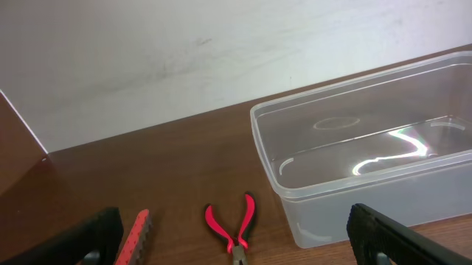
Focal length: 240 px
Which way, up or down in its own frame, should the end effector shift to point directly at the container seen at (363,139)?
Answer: down
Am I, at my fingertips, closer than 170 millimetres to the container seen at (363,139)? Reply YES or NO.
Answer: NO
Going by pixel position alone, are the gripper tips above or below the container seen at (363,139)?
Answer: below
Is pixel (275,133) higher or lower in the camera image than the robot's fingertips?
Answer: higher
